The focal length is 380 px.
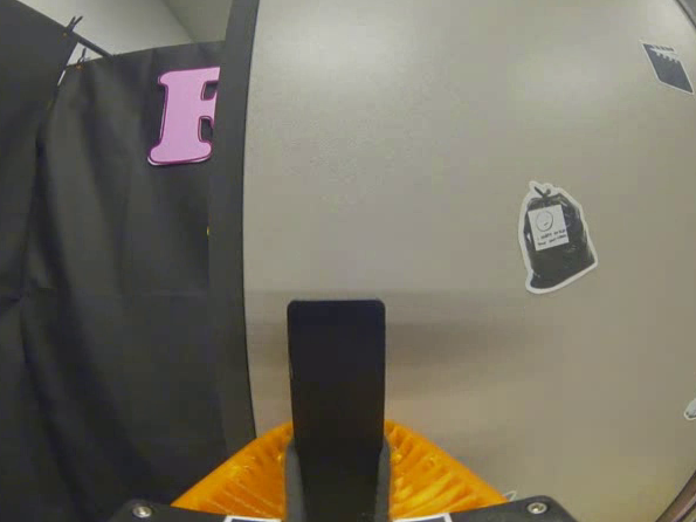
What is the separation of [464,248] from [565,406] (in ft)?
0.353

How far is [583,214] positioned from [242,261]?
0.501 ft

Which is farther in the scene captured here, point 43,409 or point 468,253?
point 43,409

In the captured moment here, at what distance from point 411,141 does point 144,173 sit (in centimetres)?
86.2

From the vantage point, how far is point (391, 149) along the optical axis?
150mm

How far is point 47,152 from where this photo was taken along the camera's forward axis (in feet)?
2.312

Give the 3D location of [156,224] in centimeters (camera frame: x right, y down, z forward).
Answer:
(-43.9, -9.6, 79.8)

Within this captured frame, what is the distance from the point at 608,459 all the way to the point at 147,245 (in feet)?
2.905

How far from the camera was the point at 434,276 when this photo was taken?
0.151 m

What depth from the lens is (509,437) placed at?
0.501ft

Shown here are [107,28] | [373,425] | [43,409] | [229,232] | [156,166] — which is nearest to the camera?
[373,425]

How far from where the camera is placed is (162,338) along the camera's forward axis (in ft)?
2.439

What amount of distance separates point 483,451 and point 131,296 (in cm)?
79.7

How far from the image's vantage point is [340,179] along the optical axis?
0.148 m

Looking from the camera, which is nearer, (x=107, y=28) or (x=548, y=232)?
(x=548, y=232)

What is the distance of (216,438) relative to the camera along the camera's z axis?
2.389 ft

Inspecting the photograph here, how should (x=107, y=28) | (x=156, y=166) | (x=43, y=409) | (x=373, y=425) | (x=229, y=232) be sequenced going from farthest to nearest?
(x=107, y=28)
(x=156, y=166)
(x=43, y=409)
(x=229, y=232)
(x=373, y=425)

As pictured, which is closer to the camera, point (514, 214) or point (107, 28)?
point (514, 214)

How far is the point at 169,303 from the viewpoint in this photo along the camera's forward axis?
766 millimetres

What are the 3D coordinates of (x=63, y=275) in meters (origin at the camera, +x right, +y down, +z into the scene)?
(-0.632, 0.040, 0.683)

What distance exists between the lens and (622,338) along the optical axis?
0.158 meters

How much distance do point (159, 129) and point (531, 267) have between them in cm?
98.3

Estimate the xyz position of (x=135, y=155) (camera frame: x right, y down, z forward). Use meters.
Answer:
(-0.528, -0.300, 0.814)
